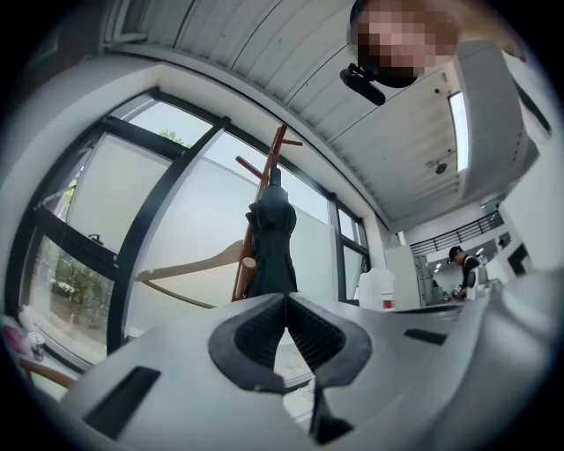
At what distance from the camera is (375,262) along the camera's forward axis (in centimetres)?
187.3

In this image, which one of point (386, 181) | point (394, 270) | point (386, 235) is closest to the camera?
point (394, 270)

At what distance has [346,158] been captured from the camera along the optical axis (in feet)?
5.675

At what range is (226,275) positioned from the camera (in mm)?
767

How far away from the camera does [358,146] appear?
60.06 inches

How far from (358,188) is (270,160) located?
205.4 centimetres

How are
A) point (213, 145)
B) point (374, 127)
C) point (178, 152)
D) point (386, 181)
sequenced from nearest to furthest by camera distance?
point (178, 152)
point (213, 145)
point (374, 127)
point (386, 181)

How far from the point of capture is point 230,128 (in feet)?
3.892

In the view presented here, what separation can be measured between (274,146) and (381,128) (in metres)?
1.831

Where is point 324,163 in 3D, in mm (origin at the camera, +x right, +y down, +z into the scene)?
(506, -789, 1529)

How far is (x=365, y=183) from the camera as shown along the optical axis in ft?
6.770

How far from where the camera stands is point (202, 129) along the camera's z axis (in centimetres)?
102.1

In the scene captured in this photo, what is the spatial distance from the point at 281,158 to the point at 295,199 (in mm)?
558

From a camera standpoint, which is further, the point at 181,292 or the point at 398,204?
the point at 398,204

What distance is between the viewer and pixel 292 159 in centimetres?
155.4

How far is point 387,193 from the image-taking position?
7.043ft

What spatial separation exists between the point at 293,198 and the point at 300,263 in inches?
28.74

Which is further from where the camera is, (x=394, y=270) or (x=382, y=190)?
(x=382, y=190)

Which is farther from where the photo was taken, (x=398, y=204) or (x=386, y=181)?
(x=398, y=204)

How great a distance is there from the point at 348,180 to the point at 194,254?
6.789 feet

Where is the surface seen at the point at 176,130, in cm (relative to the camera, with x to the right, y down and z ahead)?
(-97.9, -87.4, 85.4)

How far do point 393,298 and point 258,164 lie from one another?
1667 mm

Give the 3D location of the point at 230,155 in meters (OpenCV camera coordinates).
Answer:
(-0.514, -0.681, 1.132)
